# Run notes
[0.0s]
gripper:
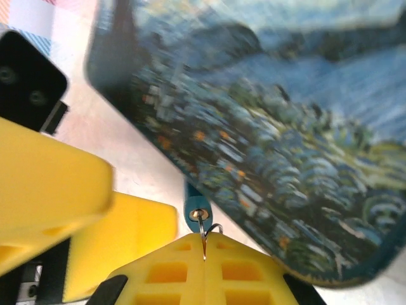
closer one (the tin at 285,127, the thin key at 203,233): the tin
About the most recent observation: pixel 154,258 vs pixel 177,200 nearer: pixel 154,258
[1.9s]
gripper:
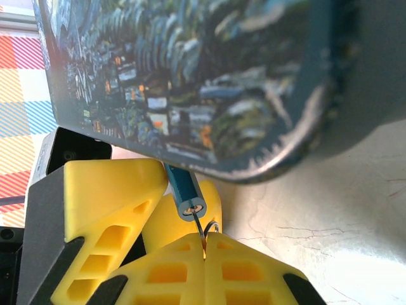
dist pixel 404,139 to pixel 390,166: 1 centimetre
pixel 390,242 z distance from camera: 8 centimetres
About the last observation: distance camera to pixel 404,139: 7 centimetres
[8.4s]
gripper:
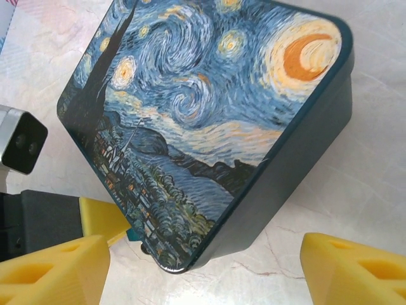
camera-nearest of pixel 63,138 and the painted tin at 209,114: the painted tin at 209,114
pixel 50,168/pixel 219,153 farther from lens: pixel 50,168
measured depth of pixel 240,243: 15 centimetres
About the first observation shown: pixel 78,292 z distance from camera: 11 centimetres
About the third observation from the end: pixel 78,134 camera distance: 38 centimetres
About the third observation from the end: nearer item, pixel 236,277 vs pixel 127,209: pixel 236,277
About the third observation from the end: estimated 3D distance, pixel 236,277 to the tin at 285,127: 5 centimetres
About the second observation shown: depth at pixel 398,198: 8 centimetres
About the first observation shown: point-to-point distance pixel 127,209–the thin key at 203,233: 5 centimetres
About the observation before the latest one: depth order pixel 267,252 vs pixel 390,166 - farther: pixel 267,252
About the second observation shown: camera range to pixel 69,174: 9 centimetres
